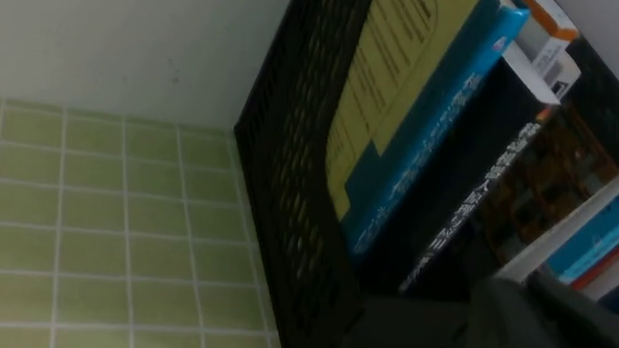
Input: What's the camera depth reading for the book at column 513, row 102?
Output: 0.331 meters
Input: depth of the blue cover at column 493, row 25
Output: 0.321 meters
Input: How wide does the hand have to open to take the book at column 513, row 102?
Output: 0.035 meters
